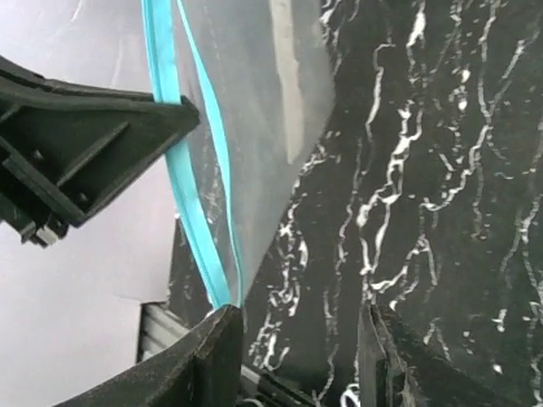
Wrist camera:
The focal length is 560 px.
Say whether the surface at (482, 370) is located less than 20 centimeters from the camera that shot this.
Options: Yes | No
No
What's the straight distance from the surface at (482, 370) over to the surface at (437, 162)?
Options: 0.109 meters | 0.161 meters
0.161 meters
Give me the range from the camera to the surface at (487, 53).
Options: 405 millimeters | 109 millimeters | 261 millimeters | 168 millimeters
405 millimeters
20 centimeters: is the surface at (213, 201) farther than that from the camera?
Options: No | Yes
Yes
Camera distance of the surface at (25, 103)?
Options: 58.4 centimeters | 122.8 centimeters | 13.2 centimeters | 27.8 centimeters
27.8 centimeters
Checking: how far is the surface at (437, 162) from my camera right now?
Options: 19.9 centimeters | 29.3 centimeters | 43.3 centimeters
43.3 centimeters
